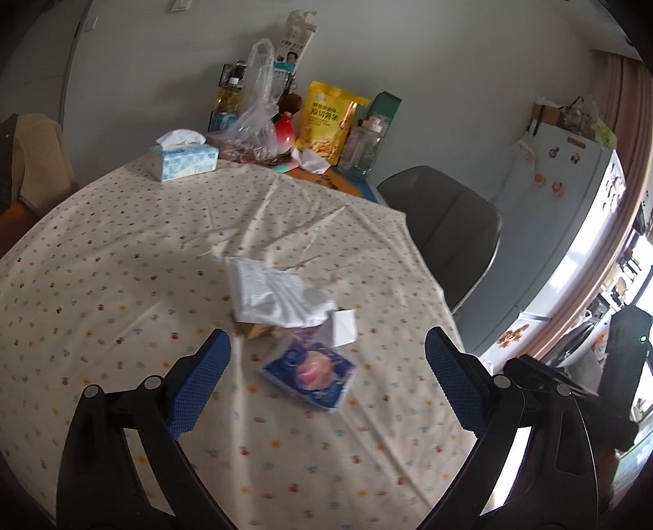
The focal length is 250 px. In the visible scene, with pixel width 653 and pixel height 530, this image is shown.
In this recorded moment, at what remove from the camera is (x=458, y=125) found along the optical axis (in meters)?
0.911

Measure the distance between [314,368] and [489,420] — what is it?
0.554ft

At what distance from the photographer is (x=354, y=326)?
0.267 m

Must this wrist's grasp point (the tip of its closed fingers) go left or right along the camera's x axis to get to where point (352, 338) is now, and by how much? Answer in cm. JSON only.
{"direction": "right", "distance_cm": 2.8}

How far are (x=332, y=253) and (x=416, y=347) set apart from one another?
18.9 centimetres

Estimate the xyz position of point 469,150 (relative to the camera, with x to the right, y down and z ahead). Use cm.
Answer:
(68.3, -52.9, 97.2)

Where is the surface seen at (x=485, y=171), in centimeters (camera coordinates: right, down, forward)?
(80.3, -45.1, 102.3)

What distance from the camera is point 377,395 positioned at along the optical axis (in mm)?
215

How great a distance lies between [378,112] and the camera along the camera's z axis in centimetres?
84.6

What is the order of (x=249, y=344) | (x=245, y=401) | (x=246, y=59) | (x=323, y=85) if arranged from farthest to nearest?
(x=246, y=59) → (x=323, y=85) → (x=249, y=344) → (x=245, y=401)

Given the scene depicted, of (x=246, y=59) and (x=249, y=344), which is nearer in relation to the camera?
(x=249, y=344)

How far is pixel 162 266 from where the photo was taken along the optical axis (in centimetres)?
24.5

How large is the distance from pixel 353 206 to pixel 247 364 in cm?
46.5

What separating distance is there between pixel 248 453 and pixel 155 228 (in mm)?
301

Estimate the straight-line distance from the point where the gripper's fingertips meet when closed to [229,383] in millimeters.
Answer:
109

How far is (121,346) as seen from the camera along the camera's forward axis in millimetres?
156

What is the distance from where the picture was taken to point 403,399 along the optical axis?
218 millimetres

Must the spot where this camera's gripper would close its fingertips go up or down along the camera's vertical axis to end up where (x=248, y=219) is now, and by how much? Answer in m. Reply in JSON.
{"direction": "up", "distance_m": 0.101}

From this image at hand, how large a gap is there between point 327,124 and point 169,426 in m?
0.857

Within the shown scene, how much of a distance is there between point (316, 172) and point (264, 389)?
659mm

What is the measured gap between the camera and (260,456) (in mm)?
138

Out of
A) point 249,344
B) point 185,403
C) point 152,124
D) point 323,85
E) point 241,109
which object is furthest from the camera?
point 152,124

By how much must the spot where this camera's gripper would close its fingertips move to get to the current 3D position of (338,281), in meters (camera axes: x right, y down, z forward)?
(0.017, -0.008, 0.209)

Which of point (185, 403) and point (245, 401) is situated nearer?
point (185, 403)

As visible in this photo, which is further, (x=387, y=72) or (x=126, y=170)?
(x=387, y=72)

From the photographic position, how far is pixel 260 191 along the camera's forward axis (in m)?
0.490

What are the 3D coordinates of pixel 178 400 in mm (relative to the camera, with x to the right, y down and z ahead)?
(-47, 45, 61)
